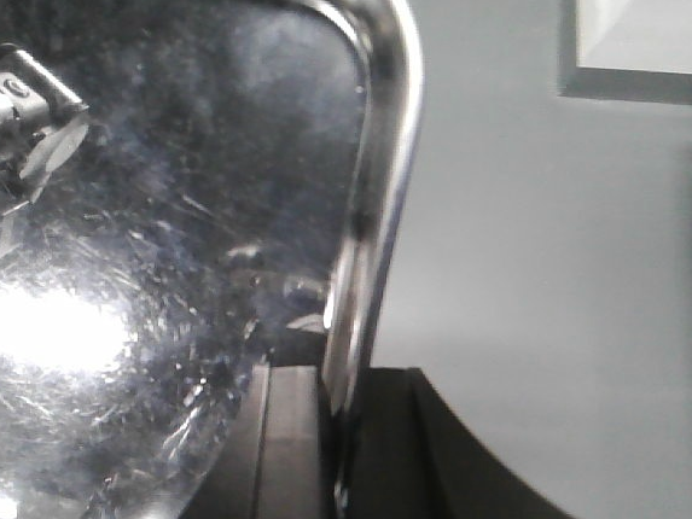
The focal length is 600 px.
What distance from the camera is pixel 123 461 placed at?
0.165m

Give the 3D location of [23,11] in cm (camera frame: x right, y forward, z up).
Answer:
(-9.1, 16.8, 7.0)

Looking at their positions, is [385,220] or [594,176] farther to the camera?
[594,176]

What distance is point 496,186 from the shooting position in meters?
1.061

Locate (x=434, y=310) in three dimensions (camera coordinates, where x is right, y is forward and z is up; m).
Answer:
(0.159, 1.084, -0.093)

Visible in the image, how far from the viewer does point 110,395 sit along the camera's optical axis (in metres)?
0.165

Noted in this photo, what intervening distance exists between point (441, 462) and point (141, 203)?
0.391ft

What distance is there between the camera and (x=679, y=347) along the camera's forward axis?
107.0 centimetres

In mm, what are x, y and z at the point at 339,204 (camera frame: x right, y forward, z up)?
(-2, 164, 15)

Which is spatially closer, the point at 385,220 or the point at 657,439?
the point at 385,220

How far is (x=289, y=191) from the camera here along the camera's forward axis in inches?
6.52

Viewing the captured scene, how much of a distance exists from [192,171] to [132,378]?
0.197ft

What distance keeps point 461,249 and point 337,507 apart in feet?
3.310

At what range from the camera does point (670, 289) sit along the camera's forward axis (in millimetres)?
1059

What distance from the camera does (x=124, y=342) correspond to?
0.164 metres

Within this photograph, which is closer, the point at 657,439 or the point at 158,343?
the point at 158,343

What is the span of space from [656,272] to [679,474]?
368 mm

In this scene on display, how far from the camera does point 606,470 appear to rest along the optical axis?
3.571ft

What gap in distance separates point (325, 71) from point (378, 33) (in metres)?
0.017

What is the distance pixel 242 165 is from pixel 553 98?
0.984m

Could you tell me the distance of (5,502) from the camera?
0.167 meters
